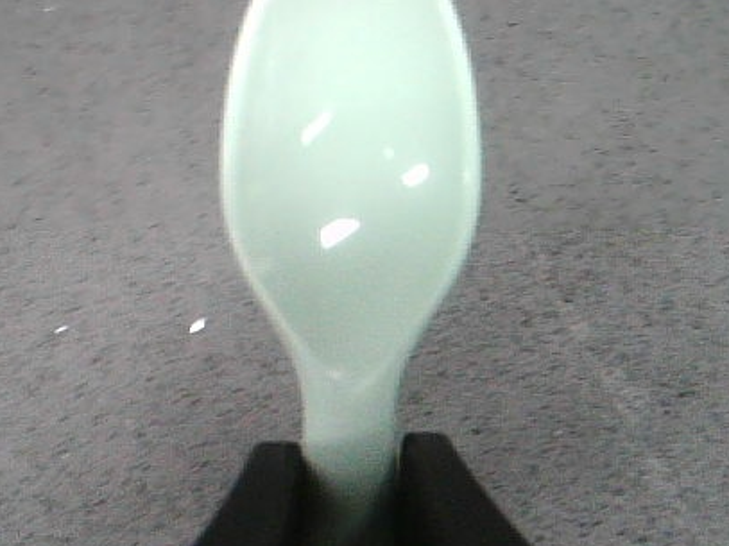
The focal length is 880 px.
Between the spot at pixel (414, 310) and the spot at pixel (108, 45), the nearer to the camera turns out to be the spot at pixel (414, 310).
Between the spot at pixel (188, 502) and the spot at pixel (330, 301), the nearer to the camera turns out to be the spot at pixel (330, 301).
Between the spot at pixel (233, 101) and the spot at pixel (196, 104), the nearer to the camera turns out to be the spot at pixel (233, 101).
